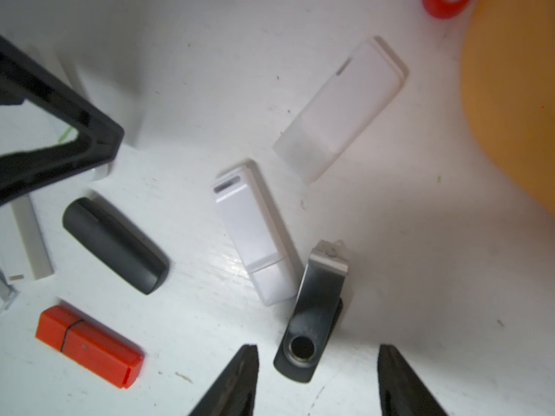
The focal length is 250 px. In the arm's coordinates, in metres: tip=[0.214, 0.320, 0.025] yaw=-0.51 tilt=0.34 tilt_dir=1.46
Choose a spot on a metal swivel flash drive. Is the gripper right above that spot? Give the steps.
Metal swivel flash drive: at (313, 308)
Spot straight below the gripper: (315, 343)
Error right in the image ≈ -0.001 m
Error up in the image ≈ 0.016 m
Image right, in the arm's axes = (cos(yaw), sin(yaw)) = (cos(-0.51), sin(-0.51)) = (0.873, -0.488)
Image up, in the arm's axes = (-sin(yaw), cos(yaw)) = (0.488, 0.873)
Move = error right · image right + error up · image up = -0.001 · (0.873, -0.488) + 0.016 · (0.488, 0.873) = (0.007, 0.014) m
Target = tip + move = (0.214, 0.320) + (0.007, 0.014) = (0.221, 0.334) m
Length of the move = √(0.007² + 0.014²) = 0.016 m
Lined up (within 0.02 m)? 0.016 < 0.02, so yes
